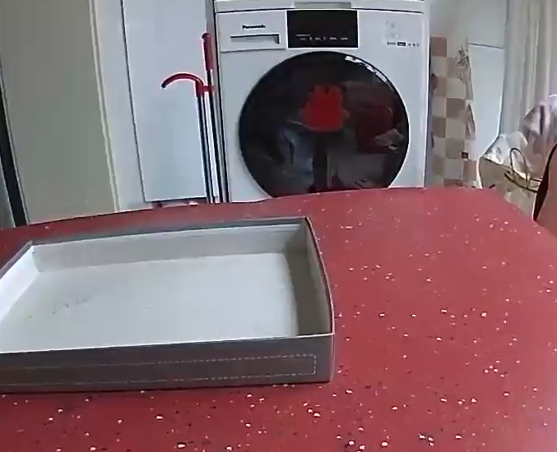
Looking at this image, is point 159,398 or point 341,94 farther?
point 341,94

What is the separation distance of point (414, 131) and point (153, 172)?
80.2 centimetres

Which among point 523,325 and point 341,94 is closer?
point 523,325

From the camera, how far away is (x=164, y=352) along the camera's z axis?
29.9cm

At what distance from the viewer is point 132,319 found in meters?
0.39

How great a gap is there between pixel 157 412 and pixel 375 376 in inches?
5.62

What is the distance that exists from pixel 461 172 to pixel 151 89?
3.255 feet

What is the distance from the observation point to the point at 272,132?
147.0 cm

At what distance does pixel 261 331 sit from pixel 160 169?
4.130 feet

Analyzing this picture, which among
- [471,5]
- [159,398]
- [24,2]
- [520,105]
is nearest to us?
[159,398]

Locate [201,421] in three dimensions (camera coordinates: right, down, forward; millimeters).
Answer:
(-46, 115, 282)

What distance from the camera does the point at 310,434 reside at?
269 millimetres

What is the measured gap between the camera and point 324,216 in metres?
0.60

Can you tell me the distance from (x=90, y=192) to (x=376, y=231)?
0.89 meters

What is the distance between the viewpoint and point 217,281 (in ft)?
1.47

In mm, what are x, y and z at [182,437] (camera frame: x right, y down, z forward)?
(-56, 120, 269)

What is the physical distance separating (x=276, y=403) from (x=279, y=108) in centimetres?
123.6

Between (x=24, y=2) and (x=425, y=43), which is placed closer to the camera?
(x=24, y=2)

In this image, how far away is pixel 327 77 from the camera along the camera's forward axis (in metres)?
1.42

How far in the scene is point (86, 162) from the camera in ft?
3.93

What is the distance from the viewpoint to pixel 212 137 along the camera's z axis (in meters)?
1.32

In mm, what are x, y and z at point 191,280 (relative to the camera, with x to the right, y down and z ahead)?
(-78, 48, 450)

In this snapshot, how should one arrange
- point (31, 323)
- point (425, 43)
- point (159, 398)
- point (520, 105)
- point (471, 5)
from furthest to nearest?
point (471, 5)
point (425, 43)
point (520, 105)
point (31, 323)
point (159, 398)
